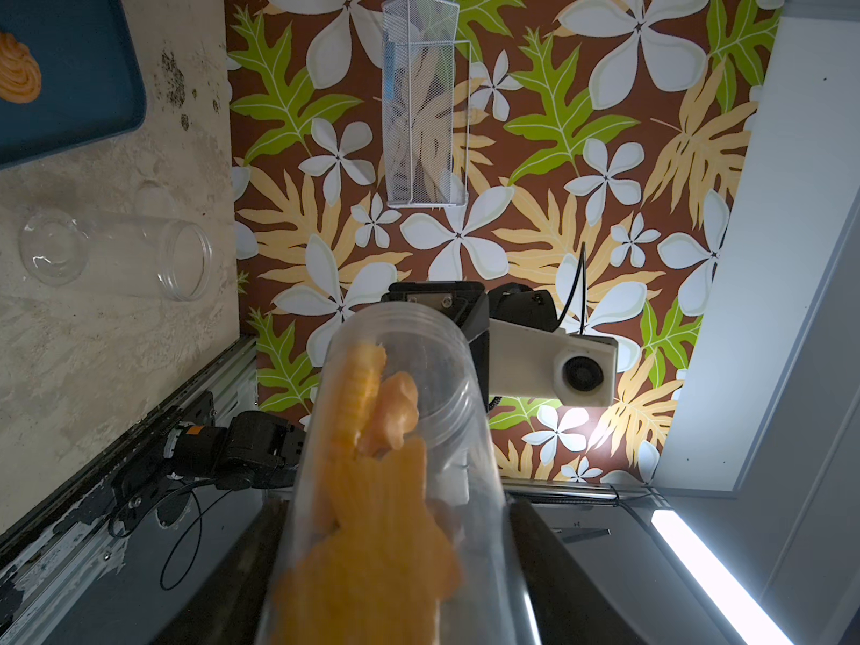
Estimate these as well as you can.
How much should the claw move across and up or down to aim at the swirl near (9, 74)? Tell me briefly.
Jog 10.5 in to the left and 4.6 in up.
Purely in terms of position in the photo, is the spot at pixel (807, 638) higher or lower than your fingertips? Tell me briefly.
In the photo, the spot at pixel (807, 638) appears lower than the fingertips.
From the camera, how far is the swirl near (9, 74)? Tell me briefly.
Looks like 9.8 in.
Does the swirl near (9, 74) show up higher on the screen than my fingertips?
Yes.
